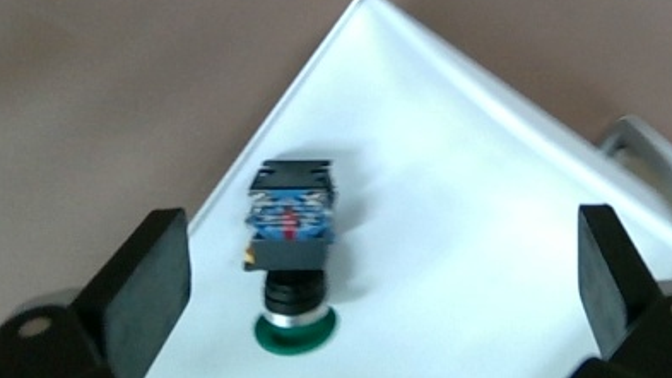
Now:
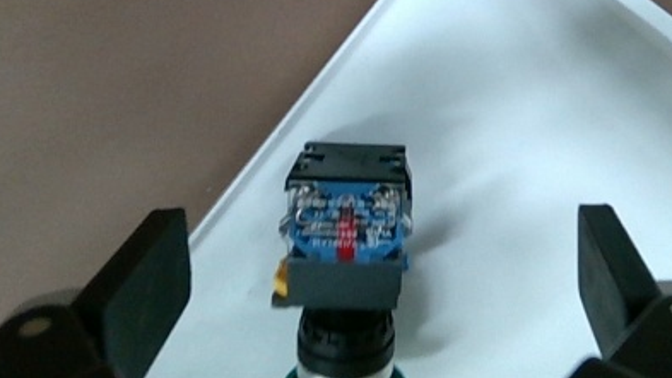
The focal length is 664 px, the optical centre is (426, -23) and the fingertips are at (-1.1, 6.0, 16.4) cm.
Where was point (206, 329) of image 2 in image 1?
[202, 288]
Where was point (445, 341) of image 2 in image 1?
[367, 289]
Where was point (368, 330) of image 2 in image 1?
[307, 283]
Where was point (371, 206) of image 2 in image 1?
[304, 204]
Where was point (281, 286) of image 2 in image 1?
[249, 257]
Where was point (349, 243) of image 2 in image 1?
[291, 228]
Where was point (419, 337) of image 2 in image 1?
[349, 287]
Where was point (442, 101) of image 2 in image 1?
[354, 129]
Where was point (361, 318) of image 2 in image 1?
[302, 275]
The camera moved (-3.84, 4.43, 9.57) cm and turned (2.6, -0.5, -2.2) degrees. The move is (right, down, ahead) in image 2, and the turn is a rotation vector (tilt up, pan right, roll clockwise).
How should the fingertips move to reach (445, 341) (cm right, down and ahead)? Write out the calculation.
Same point in image 1: (367, 289)
Lens distortion: small
With the camera's turn undone = (367, 289) rotated by (-2.6, 0.5, 2.2) degrees = (359, 324)
Parallax in x = 359 - 445 = -86 px
Pixels from centre = 359 - 426 = -67 px
Depth = (focal length * move right - pixels from centre * move ahead) / parallax = (664 * (-3.84) - (-67) * 9.57) / (-86) = (-2549.76 - (-641.19)) / (-86) = -1908.57 / (-86) = 22.2 cm
Right of the camera = (x - centre x) * depth / focal length = (445 - 426) * 22.2 / 664 = 0.6 cm
Down from the camera = (y - centre y) * depth / focal length = (341 - (-23)) * 22.2 / 664 = 12.2 cm
Offset = (right, down, depth) - fingertips = (0.6, 12.2, 22.2) - (-1.1, 6.0, 16.4) = (1.7, 6.2, 5.8) cm
Between the fingers? no
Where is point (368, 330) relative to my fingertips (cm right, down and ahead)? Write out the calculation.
Same point in image 1: (307, 283)
Lens distortion: small
With the camera's turn undone = (307, 283) rotated by (-2.6, 0.5, 2.2) degrees = (298, 315)
Parallax in x = 298 - 368 = -70 px
Pixels from centre = 298 - 426 = -128 px
Depth = (focal length * move right - pixels from centre * move ahead) / parallax = (664 * (-3.84) - (-128) * 9.57) / (-70) = (-2549.76 - (-1224.96)) / (-70) = -1324.8 / (-70) = 18.9 cm
Right of the camera = (x - centre x) * depth / focal length = (368 - 426) * 18.9 / 664 = -1.7 cm
Down from the camera = (y - centre y) * depth / focal length = (330 - (-23)) * 18.9 / 664 = 10.0 cm
Offset = (right, down, depth) - fingertips = (-1.7, 10.0, 18.9) - (-1.1, 6.0, 16.4) = (-0.6, 4.0, 2.5) cm
Between the fingers? no
